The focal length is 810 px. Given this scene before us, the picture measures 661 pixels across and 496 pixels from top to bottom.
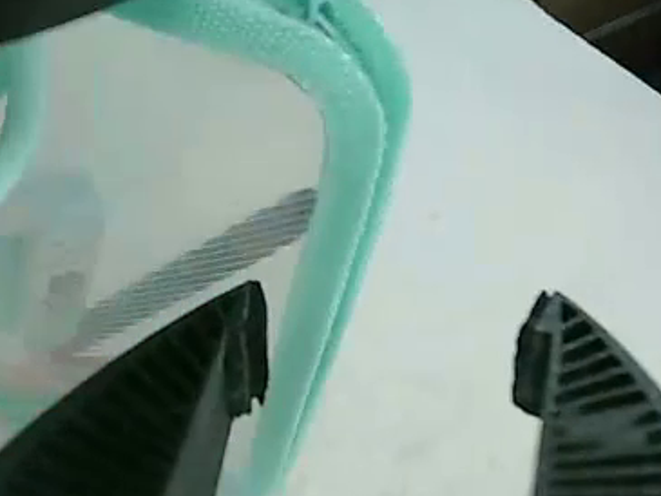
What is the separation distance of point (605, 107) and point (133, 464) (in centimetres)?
42.9

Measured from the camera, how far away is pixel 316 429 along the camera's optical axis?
315 millimetres

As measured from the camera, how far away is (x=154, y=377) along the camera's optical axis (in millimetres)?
113

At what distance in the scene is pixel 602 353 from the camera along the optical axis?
0.12 meters

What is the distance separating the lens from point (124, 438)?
0.330 ft

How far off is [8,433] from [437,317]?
17.6 cm

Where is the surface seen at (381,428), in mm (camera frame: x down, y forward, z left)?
(69, 321, -19)

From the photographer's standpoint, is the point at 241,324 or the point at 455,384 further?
the point at 455,384

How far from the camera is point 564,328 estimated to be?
12.7cm

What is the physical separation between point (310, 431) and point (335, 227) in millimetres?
167

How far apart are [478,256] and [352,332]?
0.257 feet

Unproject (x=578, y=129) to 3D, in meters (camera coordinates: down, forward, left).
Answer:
(-0.066, 0.454, -0.138)

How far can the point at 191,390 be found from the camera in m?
0.11

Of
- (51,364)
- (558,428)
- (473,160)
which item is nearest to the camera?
(558,428)

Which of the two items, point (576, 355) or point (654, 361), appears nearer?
point (576, 355)

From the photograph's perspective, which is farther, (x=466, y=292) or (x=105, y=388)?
(x=466, y=292)

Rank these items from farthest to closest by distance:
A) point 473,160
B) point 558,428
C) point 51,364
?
point 473,160
point 51,364
point 558,428

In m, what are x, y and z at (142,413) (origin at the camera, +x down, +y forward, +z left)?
(0.021, 0.105, 0.024)

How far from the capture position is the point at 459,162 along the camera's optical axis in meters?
0.42

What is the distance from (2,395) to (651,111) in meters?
0.38

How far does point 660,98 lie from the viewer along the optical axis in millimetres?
486

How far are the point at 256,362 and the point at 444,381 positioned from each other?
0.21m

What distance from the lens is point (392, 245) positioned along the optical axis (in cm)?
37.8
